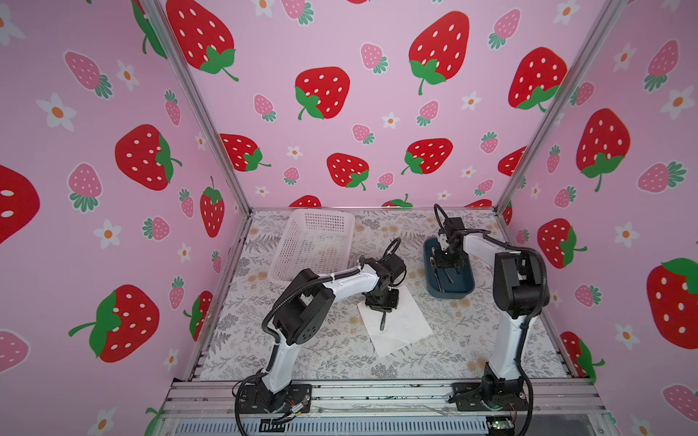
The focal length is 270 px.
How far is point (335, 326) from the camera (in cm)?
89.3
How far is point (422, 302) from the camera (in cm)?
94.6
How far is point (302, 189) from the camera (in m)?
1.20
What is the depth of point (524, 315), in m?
0.58
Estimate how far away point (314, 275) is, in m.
0.55
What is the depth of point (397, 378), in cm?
79.3
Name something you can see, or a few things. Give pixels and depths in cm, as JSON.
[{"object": "aluminium corner frame post", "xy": [244, 190], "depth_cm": 119.4}, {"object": "right aluminium corner post", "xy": [536, 157], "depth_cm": 103.6}]
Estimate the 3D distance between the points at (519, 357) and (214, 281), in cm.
103.1
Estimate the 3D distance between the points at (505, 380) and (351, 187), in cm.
87.9
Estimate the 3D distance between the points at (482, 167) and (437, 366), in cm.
80.6
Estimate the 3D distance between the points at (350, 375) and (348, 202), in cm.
74.6
